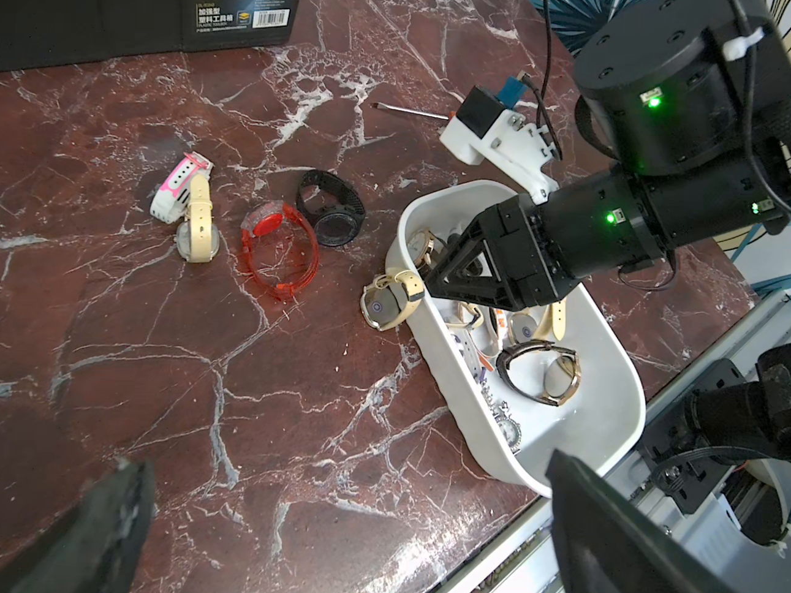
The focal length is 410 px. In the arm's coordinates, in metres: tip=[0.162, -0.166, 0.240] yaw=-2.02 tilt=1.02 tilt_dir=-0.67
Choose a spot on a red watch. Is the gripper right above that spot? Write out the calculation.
Red watch: pixel (280, 252)
Going straight down, the gripper lands at: (236, 484)
Offset right in the picture ~ 0.017 m
Offset up in the picture ~ 0.175 m
Picture right, in the arm's axes = (cos(yaw), sin(yaw)) = (cos(-2.02), sin(-2.02)) = (-0.434, -0.901)
Picture up, in the arm's axes = (-sin(yaw), cos(yaw)) = (0.901, -0.434)
Move = offset right * picture right + offset up * picture up = 0.017 * (-0.434, -0.901) + 0.175 * (0.901, -0.434) = (0.150, -0.091) m
New position = tip + move = (0.162, -0.166) + (0.150, -0.091) = (0.312, -0.257) m
Length of the move = sqrt(0.150**2 + (-0.091)**2) = 0.175 m
Lined up (within 0.02 m)? 0.175 >= 0.02, so no
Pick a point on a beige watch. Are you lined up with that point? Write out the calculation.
Beige watch: pixel (198, 223)
Going straight down, the gripper lands at: (236, 484)
Offset right in the picture ~ -0.053 m
Offset up in the picture ~ 0.154 m
Picture right, in the arm's axes = (cos(yaw), sin(yaw)) = (cos(-2.02), sin(-2.02)) = (-0.434, -0.901)
Picture up, in the arm's axes = (-sin(yaw), cos(yaw)) = (0.901, -0.434)
Move = offset right * picture right + offset up * picture up = -0.053 * (-0.434, -0.901) + 0.154 * (0.901, -0.434) = (0.162, -0.019) m
New position = tip + move = (0.162, -0.166) + (0.162, -0.019) = (0.324, -0.185) m
Length of the move = sqrt(0.162**2 + (-0.019)**2) = 0.163 m
Lined up (within 0.02 m)? 0.163 >= 0.02, so no
